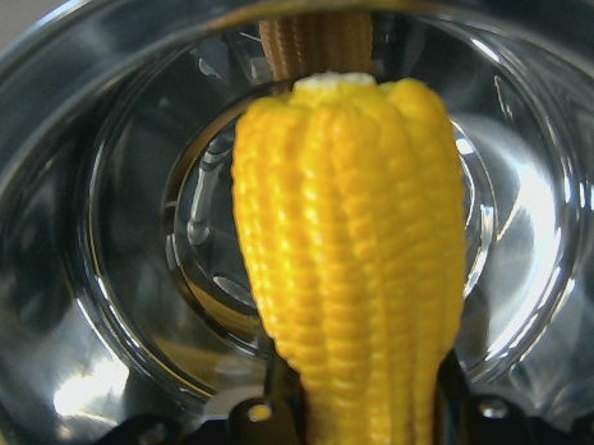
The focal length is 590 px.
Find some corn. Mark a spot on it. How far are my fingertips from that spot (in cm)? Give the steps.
Where the fingertips would meet: pixel (357, 360), depth ≈ 16.0 cm
Corn: pixel (349, 248), depth ≈ 11.7 cm
Forward = object depth - fingertip depth = 11.7 - 16.0 = -4.3 cm
Right of the fingertips ≈ -0.5 cm
Down from the fingertips ≈ -3.8 cm
Straight-line distance = √(forward² + right² + down²) = √((-4.3)² + (-0.5)² + (-3.8)²) = 5.8 cm
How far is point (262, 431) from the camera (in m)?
0.107
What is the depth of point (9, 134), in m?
0.136
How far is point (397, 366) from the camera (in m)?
0.123
